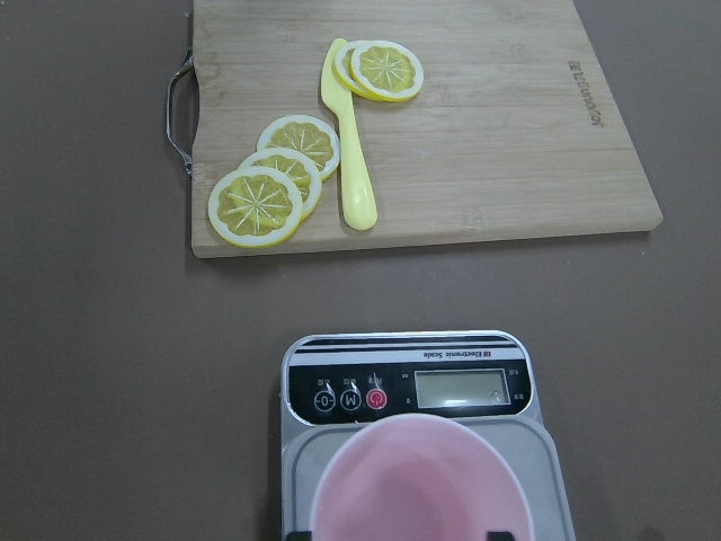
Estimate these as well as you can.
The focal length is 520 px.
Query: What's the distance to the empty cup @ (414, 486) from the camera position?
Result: 23.4 centimetres.
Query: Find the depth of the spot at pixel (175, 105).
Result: 38.7 centimetres.
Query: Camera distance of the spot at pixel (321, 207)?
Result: 34.5 centimetres.
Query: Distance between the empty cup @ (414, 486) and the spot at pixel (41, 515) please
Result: 19.4 centimetres.
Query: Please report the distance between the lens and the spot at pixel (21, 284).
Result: 31.8 centimetres.
